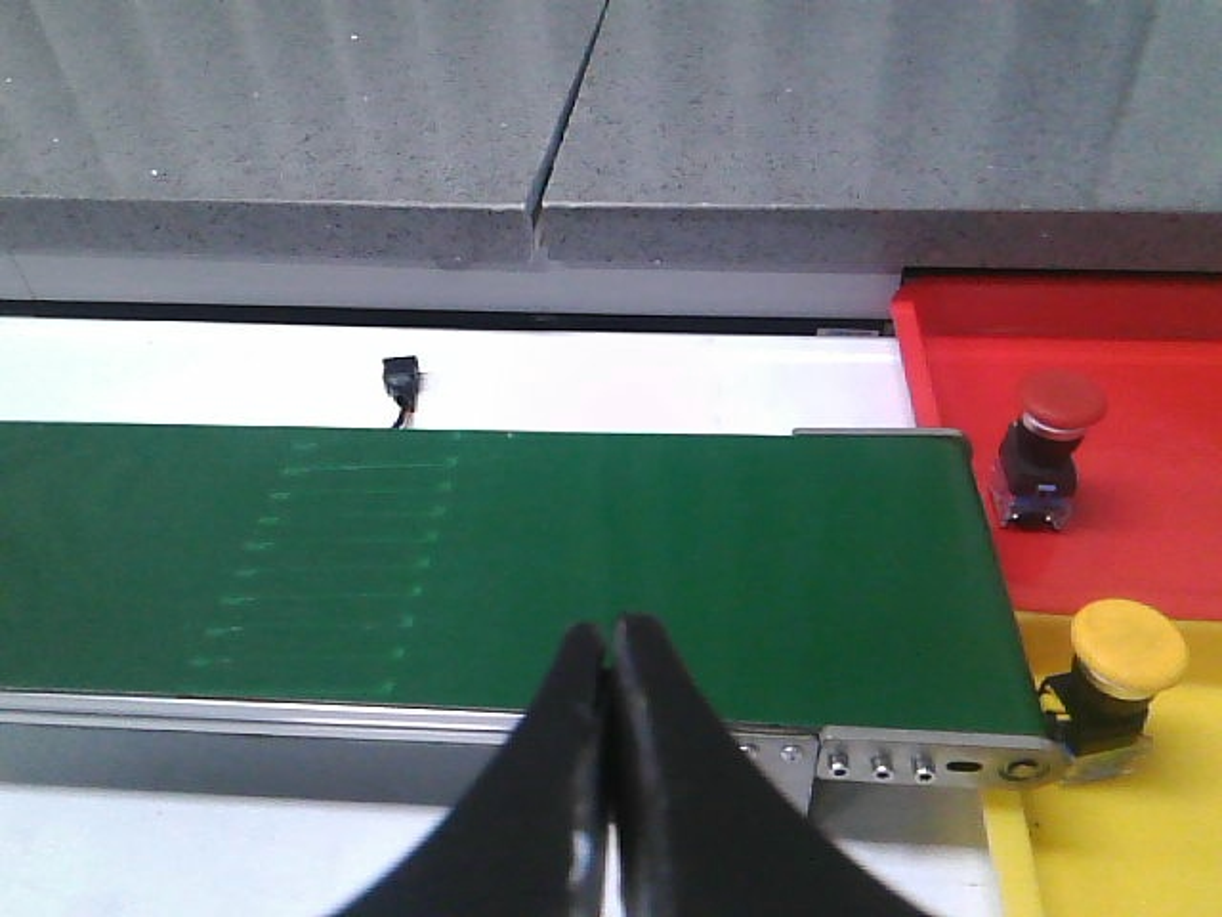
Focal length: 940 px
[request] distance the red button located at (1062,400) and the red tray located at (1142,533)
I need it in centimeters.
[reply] 9.3
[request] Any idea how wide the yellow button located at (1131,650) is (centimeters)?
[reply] 3.7
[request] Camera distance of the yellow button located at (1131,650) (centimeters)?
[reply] 33.0
